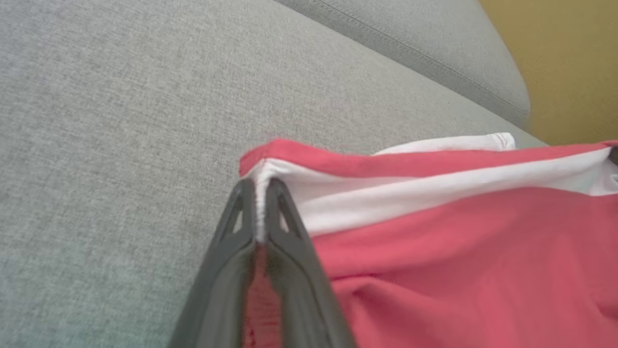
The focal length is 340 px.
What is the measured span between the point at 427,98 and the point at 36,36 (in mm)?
290

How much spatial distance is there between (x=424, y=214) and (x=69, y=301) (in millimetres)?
146

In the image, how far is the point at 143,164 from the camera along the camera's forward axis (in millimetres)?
128

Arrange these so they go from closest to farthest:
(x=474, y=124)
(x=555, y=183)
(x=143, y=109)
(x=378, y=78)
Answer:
(x=143, y=109) → (x=555, y=183) → (x=378, y=78) → (x=474, y=124)

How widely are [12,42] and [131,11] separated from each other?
0.213ft

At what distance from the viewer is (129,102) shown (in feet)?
0.455

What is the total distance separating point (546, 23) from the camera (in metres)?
0.724

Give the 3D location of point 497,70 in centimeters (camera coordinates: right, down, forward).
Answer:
(30.8, -17.1, 58.7)

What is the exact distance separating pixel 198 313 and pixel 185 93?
12.5cm

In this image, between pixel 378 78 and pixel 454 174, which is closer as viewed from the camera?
pixel 454 174

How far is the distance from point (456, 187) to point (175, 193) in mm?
132

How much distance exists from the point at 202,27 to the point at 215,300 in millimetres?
180

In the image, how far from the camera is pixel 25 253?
0.093 m

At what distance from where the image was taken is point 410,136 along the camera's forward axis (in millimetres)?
245

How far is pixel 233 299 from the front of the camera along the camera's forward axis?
65 mm

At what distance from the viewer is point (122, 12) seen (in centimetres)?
16.5

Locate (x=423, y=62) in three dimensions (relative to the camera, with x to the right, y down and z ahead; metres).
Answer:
(0.165, -0.162, 0.509)

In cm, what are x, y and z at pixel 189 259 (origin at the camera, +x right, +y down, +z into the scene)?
(-4.4, 3.2, 12.0)

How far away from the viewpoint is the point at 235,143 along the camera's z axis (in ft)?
0.519

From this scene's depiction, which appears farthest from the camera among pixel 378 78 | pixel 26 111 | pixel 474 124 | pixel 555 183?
pixel 474 124

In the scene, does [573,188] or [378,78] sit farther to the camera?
[378,78]

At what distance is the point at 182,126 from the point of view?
0.482 feet

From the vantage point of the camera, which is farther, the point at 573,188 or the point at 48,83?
the point at 573,188
